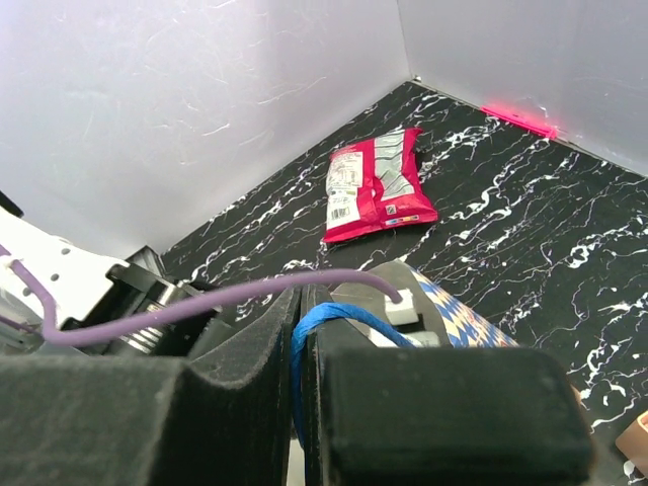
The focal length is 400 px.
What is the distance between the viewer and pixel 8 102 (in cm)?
59.9

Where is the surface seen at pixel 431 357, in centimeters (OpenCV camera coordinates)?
(0.9, 0.9, 3.4)

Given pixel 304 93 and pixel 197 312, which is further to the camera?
pixel 304 93

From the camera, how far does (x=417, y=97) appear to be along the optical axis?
89.2 cm

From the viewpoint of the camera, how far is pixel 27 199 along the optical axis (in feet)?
2.240

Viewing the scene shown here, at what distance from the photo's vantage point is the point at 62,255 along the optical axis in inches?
11.03

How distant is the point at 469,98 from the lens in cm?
82.6

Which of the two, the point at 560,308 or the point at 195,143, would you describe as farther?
the point at 195,143

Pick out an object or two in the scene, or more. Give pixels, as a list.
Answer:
- bag (461, 324)
- blue cord handle (334, 314)

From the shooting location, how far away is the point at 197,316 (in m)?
0.274

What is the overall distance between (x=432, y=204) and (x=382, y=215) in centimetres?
9.8

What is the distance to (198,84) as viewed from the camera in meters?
0.726

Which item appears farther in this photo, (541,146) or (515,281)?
(541,146)

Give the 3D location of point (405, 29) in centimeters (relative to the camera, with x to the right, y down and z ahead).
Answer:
(18.0, -48.2, 87.9)

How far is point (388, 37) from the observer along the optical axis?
880mm

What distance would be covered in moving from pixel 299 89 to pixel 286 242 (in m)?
0.337

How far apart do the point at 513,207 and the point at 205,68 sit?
587 mm

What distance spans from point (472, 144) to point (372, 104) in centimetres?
28.3
